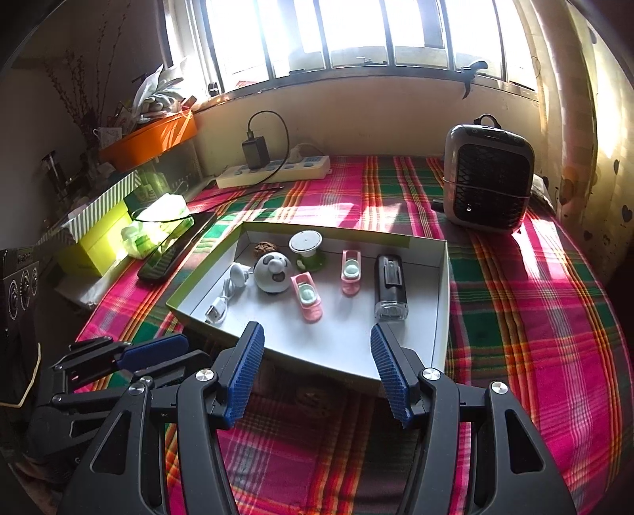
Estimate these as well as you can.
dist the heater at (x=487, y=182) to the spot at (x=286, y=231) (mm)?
246
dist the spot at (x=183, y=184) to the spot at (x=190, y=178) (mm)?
34
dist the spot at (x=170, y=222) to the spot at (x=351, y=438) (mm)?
416
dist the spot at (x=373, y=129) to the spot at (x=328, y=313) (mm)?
455
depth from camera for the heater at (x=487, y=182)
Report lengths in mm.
216
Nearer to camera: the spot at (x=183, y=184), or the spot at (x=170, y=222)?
spot at (x=170, y=222)
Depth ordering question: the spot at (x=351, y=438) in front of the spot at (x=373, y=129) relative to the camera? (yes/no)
yes
